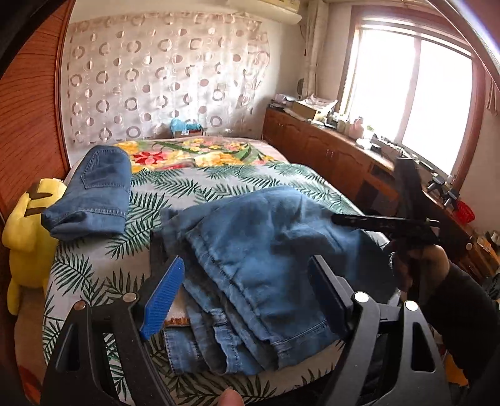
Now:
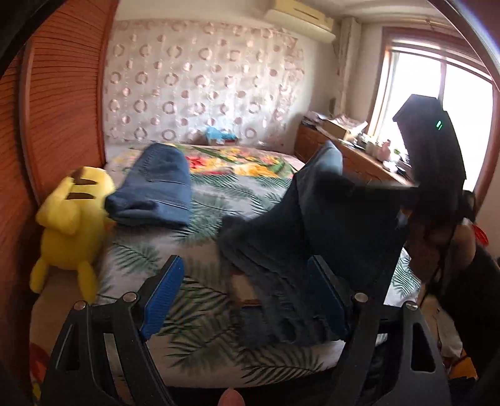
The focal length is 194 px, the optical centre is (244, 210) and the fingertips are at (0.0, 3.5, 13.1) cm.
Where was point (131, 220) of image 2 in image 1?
[65, 235]
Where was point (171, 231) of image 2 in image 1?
[106, 241]
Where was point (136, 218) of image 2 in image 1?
[68, 233]
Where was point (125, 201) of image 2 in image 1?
[59, 215]
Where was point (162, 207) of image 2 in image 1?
[91, 217]
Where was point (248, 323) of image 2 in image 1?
[173, 346]
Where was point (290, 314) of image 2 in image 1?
[227, 336]
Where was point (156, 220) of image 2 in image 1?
[87, 232]
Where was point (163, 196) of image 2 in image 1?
[96, 204]
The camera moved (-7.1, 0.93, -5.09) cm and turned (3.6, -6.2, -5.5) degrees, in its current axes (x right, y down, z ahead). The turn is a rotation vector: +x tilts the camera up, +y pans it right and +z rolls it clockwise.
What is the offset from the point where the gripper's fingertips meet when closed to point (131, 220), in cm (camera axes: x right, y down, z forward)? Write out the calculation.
Match in image 1: (65, 235)
Lens distortion: too large to triangulate
Depth ≈ 28.0 cm
Right of the camera ≈ -18.7 cm
Down from the camera ≈ 1.7 cm
From the fingertips = (right, down, depth) - fingertips = (-18.7, 1.7, 28.0) - (0.0, 3.5, 13.1) = (-18.7, -1.8, 14.9) cm
Between the fingers? no
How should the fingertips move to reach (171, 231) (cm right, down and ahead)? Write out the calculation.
Match in image 1: (106, 241)
Lens distortion: too large to triangulate
Depth ≈ 32.0 cm
Right of the camera ≈ -12.8 cm
Down from the camera ≈ 3.7 cm
From the fingertips = (right, down, depth) - fingertips = (-12.8, 3.7, 32.0) - (0.0, 3.5, 13.1) = (-12.8, 0.2, 18.9) cm
Between the fingers? no
